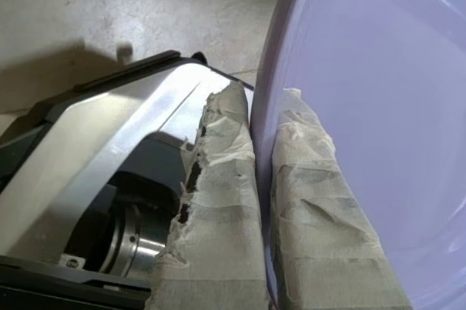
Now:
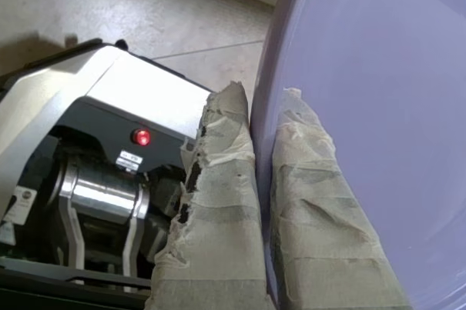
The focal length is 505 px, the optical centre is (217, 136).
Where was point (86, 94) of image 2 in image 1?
[159, 129]
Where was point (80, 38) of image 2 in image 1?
[136, 49]
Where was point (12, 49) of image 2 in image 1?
[51, 62]
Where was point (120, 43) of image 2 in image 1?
[199, 57]
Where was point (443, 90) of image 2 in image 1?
out of view
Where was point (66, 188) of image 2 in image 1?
[124, 251]
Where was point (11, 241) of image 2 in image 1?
out of view
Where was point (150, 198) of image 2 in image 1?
hidden
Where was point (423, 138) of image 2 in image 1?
out of view
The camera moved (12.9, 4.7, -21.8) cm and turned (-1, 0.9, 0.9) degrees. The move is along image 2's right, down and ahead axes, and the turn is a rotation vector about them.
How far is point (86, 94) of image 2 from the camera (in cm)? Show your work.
In image 1: (159, 129)
Lens distortion: small
Corrected for the turn = (159, 129) rotated by (1, -0.9, -0.9) degrees = (151, 121)
Parallax in x = 151 - 86 = 65 px
Pixels from centre = 151 - 217 = -66 px
Depth = (focal length * move right - pixels from centre * move ahead) / parallax = (505 * 12.9 - (-66) * (-21.8)) / 65 = (6514.5 - 1438.8) / 65 = 5075.7 / 65 = 78.1 cm
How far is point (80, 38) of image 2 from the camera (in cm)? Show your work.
In image 1: (136, 49)
Lens distortion: small
Corrected for the turn = (136, 49) rotated by (1, -0.9, -0.9) degrees = (126, 41)
Parallax in x = 126 - 80 = 46 px
Pixels from centre = 126 - 217 = -91 px
Depth = (focal length * move right - pixels from centre * move ahead) / parallax = (505 * 12.9 - (-91) * (-21.8)) / 46 = (6514.5 - 1983.8) / 46 = 4530.7 / 46 = 98.5 cm
